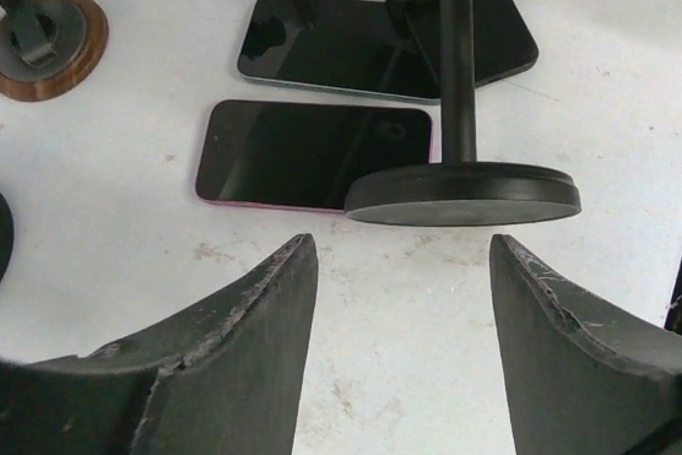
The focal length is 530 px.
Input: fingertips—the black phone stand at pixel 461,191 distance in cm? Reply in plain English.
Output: The black phone stand at pixel 461,191 sits 7.2 centimetres from the gripper's fingertips.
